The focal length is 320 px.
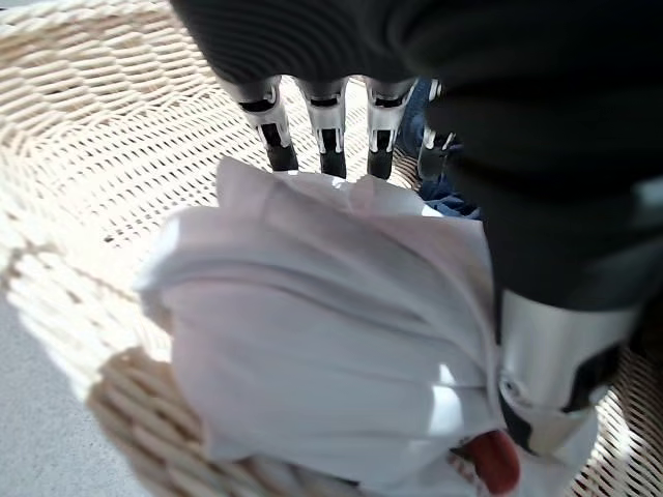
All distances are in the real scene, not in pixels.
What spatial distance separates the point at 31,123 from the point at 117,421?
0.696 feet

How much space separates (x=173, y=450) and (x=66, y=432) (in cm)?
7.6

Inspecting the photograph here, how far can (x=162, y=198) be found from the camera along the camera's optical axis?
0.687 ft

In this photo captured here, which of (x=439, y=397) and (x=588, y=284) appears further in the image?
(x=439, y=397)

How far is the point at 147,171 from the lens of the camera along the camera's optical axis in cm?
21.7

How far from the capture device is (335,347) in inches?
4.02

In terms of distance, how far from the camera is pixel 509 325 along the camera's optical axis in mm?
74

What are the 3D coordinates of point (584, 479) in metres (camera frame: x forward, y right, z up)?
(0.186, 0.142, -0.123)

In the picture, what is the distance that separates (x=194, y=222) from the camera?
11.5cm

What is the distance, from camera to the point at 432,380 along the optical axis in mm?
101

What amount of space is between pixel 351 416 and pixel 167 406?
0.216 ft

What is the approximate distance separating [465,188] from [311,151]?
22.8 centimetres

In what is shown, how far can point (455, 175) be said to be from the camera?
0.065 metres

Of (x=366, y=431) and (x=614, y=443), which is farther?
(x=614, y=443)

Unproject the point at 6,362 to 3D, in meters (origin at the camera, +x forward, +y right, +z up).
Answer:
(0.148, -0.153, -0.044)

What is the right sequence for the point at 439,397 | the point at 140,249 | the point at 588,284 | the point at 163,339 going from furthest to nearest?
1. the point at 140,249
2. the point at 163,339
3. the point at 439,397
4. the point at 588,284

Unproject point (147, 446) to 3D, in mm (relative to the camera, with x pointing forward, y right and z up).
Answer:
(107, -63, -60)

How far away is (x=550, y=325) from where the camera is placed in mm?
65

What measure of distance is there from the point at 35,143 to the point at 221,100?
12.9 centimetres

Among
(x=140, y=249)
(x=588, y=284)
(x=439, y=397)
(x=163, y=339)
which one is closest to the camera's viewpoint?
(x=588, y=284)

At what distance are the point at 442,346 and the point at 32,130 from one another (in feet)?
0.905

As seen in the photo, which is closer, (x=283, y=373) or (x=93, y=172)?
(x=283, y=373)

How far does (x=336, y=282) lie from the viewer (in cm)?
10.4
